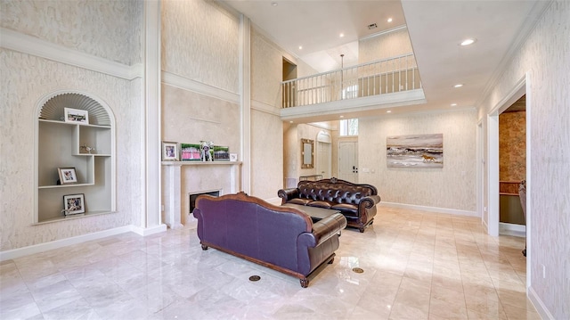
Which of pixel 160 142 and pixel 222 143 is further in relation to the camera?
pixel 222 143

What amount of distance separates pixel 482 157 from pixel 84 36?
7.72 meters

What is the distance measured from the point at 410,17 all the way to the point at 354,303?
268cm

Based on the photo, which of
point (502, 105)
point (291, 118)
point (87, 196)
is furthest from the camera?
point (291, 118)

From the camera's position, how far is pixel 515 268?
2979mm

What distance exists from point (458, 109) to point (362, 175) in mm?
2953

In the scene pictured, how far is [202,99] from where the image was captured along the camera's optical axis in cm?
548

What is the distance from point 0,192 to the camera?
3.17 meters

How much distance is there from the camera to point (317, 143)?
10195mm

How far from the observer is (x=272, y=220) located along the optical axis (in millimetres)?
2727

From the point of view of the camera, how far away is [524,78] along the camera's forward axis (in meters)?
2.54

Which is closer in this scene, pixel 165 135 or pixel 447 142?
pixel 165 135

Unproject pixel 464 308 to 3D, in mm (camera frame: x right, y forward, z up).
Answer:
(1607, 2168, -1332)

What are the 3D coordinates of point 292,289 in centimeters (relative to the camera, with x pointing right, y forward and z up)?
(8, 249, -133)

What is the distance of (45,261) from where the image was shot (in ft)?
10.4

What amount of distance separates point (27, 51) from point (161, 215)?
3151mm

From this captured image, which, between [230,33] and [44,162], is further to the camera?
[230,33]

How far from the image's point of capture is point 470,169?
5.96 metres

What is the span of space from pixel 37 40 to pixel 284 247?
4.51 m

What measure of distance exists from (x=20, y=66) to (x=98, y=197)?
2.24 metres

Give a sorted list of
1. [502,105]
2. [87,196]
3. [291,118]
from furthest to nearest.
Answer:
[291,118] → [87,196] → [502,105]

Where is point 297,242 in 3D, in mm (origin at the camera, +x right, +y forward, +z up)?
(136, 2547, -862)

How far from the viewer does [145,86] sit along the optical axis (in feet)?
14.3
